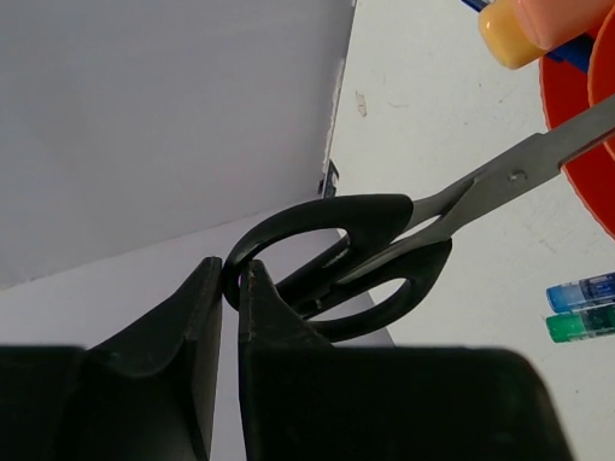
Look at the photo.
> what's the forward distance to the cup at pixel (596, 163) from the fingertips along the gripper's axis
approx. 1.6 inches
> Q: lateral offset of the cup at pixel (596, 163) from the end effector's fingertips.
right by 5.1 inches
> Distance between end-effector fingertips and the scissors at pixel (355, 251)?
approx. 1.5 inches
